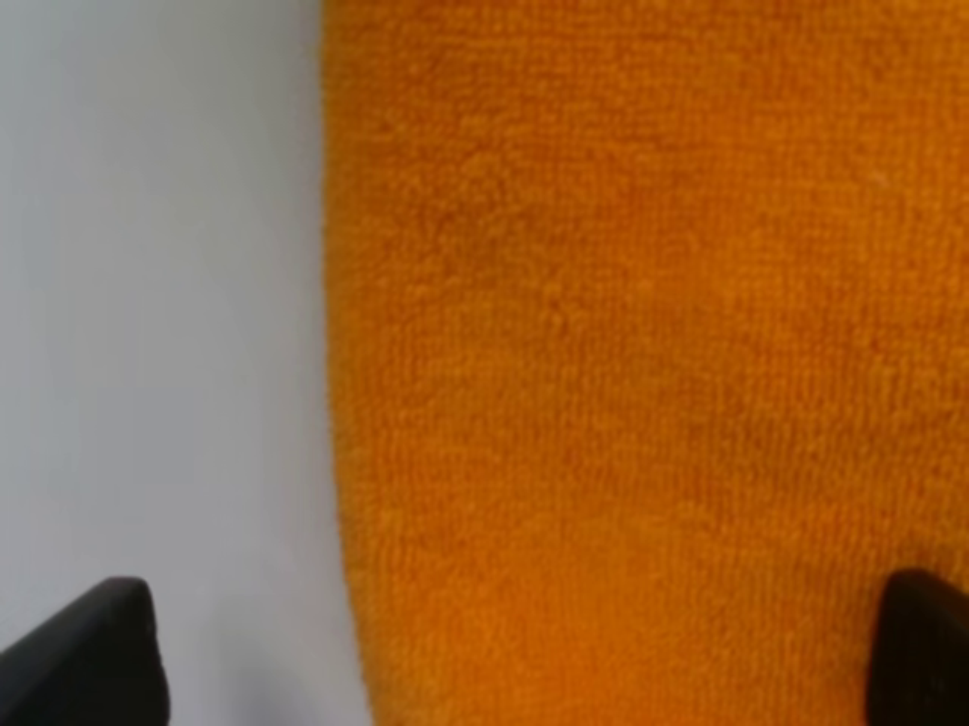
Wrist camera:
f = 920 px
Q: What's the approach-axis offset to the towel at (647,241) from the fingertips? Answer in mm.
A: 11 mm
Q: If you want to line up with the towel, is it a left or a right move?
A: right
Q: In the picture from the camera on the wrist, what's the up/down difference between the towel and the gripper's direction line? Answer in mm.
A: 44 mm up
